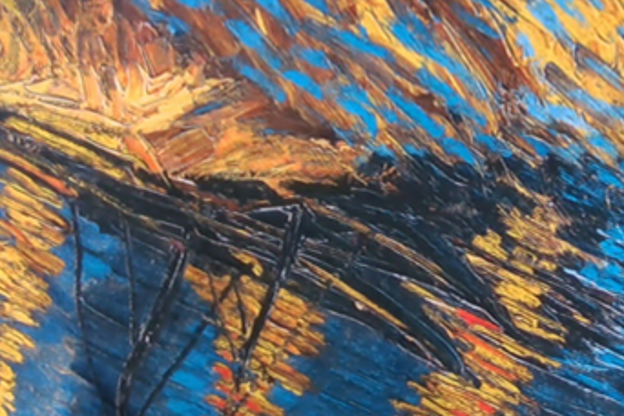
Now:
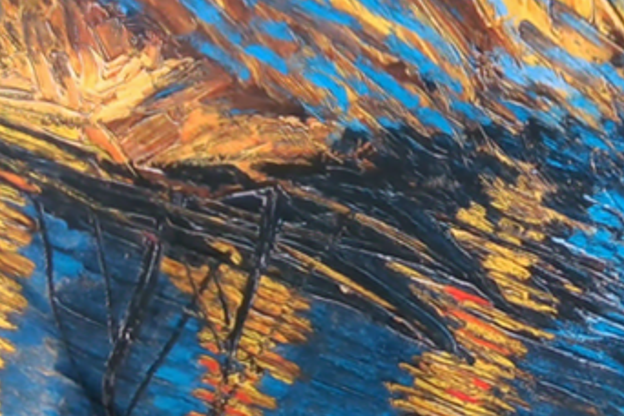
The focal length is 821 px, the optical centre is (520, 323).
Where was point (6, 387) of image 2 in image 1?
[22, 382]
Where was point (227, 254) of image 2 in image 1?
[249, 266]
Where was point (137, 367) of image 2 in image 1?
[154, 370]
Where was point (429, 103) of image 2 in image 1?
[454, 133]
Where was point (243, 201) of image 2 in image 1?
[269, 216]
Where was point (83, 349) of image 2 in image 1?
[102, 349]
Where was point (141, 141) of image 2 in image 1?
[177, 153]
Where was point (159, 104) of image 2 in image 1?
[197, 120]
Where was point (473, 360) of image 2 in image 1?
[479, 383]
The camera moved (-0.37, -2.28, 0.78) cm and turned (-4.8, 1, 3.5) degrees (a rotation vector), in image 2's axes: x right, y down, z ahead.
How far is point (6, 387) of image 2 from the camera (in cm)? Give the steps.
Same point in image 1: (22, 382)
Lens distortion: small
Without the rotation = (22, 382) rotated by (4.8, -1, -3.5) degrees = (7, 344)
Parallax in y = 344 - 387 = -43 px
Pixels from centre = 344 - 323 = 21 px
Depth = (focal length * move down - pixels from centre * move ahead) / parallax = (821 * (-2.28) - 21 * 0.78) / (-43) = (-1871.88 - 16.38) / (-43) = -1888.26 / (-43) = 43.9 cm
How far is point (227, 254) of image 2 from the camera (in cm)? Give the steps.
Same point in image 1: (249, 266)
Lens distortion: small
Without the rotation = (249, 266) rotated by (4.8, -1, -3.5) degrees = (225, 213)
Parallax in y = 213 - 254 = -41 px
Pixels from centre = 213 - 323 = -110 px
Depth = (focal length * move down - pixels from centre * move ahead) / parallax = (821 * (-2.28) - (-110) * 0.78) / (-41) = (-1871.88 - (-85.8)) / (-41) = -1786.08 / (-41) = 43.6 cm
